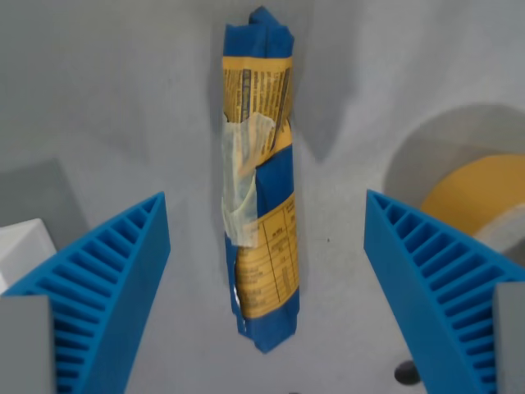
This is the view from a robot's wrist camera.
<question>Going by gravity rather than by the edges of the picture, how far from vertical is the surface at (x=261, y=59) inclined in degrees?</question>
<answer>83</answer>
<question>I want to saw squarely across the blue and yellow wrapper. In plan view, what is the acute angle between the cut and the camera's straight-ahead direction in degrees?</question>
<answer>87</answer>
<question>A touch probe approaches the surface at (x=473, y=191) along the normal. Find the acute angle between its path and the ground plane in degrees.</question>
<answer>0</answer>
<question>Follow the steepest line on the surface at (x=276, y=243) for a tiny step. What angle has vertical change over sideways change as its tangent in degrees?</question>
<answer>47</answer>
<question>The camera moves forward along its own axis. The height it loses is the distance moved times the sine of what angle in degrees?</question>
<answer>68</answer>
